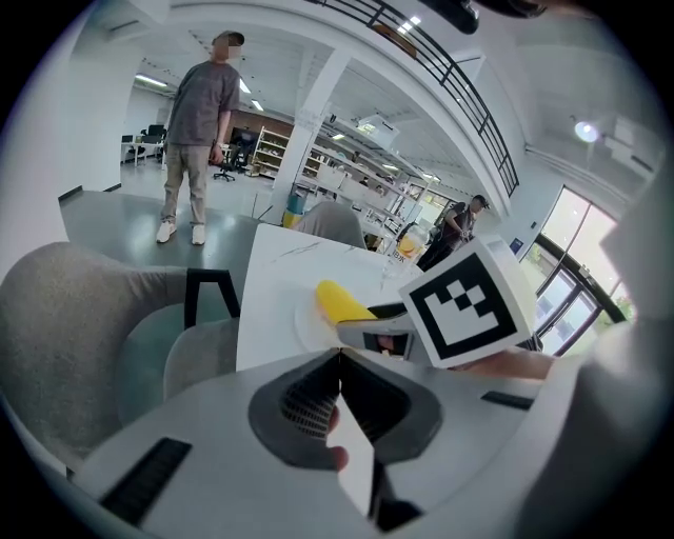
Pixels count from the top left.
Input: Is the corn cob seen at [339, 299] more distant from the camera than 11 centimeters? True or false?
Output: True.
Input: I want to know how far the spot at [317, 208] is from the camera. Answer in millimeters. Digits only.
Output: 768
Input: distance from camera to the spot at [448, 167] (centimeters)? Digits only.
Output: 305.1
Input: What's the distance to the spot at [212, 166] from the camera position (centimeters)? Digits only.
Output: 375.4
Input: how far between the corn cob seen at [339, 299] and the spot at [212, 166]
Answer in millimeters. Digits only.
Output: 6278
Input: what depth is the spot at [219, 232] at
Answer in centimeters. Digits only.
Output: 145.1
